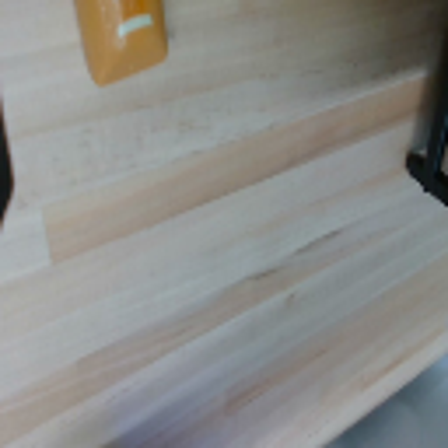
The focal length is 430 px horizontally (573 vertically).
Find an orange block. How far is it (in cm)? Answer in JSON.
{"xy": [120, 36], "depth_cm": 23.8}
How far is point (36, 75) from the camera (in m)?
0.25
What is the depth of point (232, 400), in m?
0.46
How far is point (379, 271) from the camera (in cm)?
52.0
